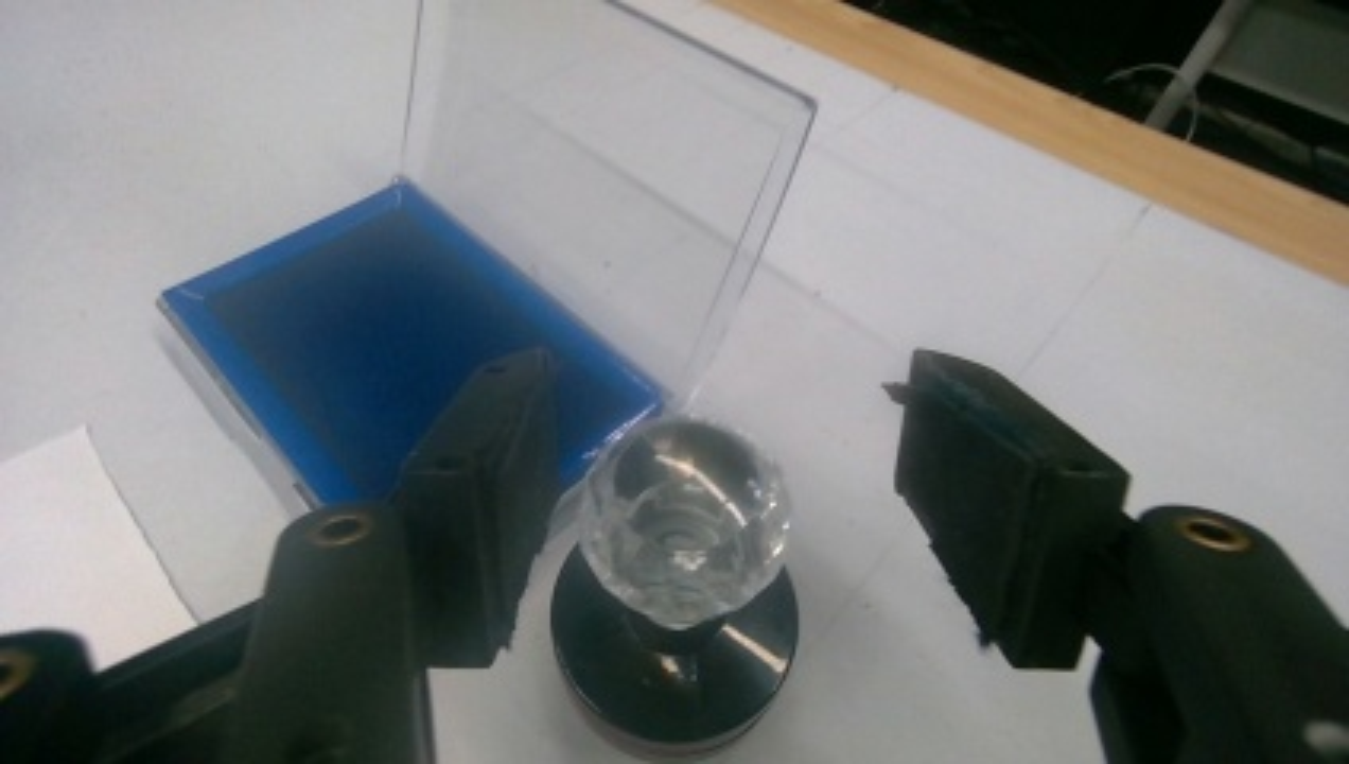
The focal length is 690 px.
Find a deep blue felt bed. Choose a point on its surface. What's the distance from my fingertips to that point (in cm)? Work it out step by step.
Where the fingertips would meet: pixel (727, 422), depth ≈ 11.2 cm
Deep blue felt bed: pixel (396, 339), depth ≈ 20.0 cm
Forward = object depth - fingertip depth = 20.0 - 11.2 = 8.8 cm
Right of the fingertips ≈ -8.9 cm
Down from the fingertips ≈ -1.9 cm
Total distance = √(forward² + right² + down²) = √(8.8² + (-8.9)² + (-1.9)²) = 12.7 cm
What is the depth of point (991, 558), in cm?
8.0
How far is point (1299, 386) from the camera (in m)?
0.22
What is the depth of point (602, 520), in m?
0.10
